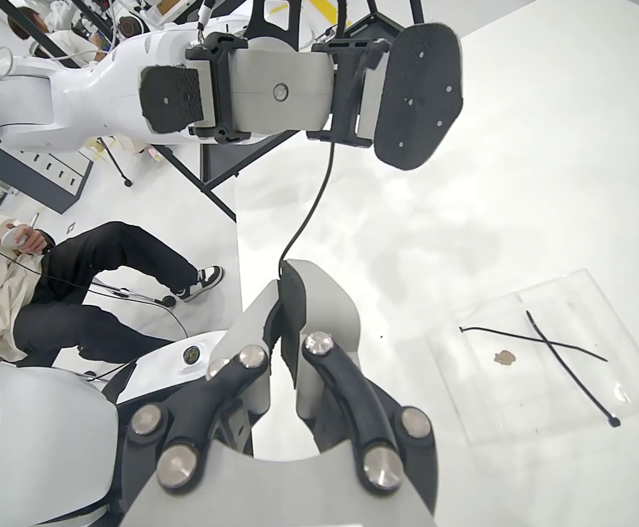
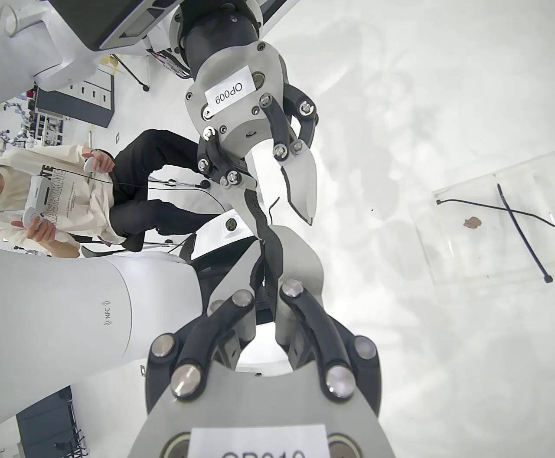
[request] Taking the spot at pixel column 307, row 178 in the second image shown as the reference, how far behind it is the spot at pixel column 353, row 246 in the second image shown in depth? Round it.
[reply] 13cm
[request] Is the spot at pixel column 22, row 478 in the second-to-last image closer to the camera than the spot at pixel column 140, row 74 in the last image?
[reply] yes
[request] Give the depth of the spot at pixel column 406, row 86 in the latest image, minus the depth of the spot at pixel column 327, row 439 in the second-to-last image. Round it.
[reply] 15cm
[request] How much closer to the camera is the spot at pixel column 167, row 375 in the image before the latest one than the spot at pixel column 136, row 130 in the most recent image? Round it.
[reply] 148cm
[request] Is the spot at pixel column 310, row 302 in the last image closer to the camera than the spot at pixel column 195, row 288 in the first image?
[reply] yes
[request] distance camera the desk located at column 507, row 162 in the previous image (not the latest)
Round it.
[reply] 30cm
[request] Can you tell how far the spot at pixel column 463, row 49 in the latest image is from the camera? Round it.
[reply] 19cm
